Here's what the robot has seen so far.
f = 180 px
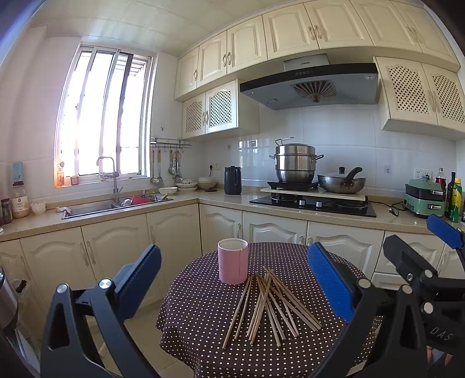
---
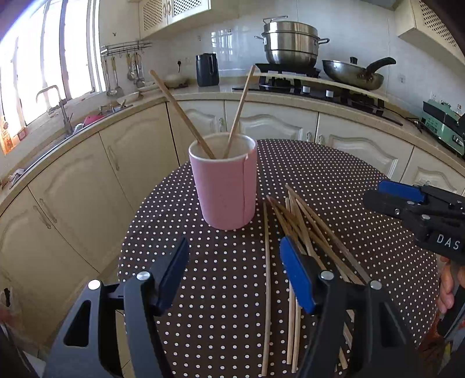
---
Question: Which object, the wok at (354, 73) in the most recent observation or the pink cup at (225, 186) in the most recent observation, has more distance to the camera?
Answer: the wok

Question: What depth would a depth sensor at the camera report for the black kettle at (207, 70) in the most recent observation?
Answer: 35 inches

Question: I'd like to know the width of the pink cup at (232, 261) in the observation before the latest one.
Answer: 3 inches

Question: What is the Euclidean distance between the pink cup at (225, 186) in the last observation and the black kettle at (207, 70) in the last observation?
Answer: 40 inches

